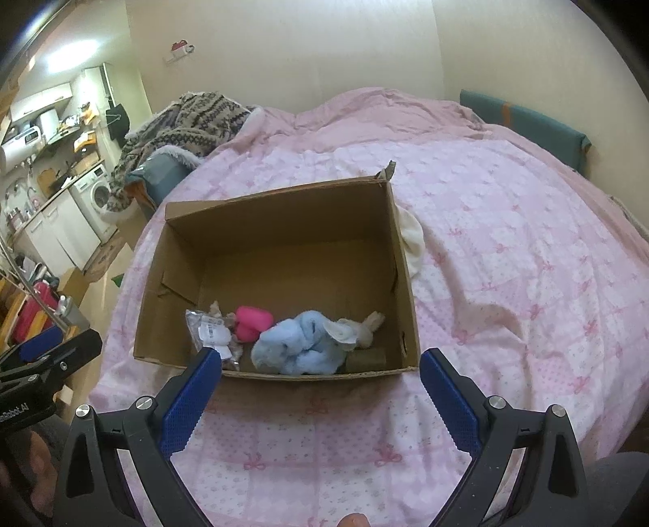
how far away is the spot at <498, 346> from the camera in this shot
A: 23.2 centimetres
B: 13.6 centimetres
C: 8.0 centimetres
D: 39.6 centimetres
A
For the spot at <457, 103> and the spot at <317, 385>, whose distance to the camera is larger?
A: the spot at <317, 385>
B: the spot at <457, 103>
B
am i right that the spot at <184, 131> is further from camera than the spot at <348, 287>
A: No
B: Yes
B
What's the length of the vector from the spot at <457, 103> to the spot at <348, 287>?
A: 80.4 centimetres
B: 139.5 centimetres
B
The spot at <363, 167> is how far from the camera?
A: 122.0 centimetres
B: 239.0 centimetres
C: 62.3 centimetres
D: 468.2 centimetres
C
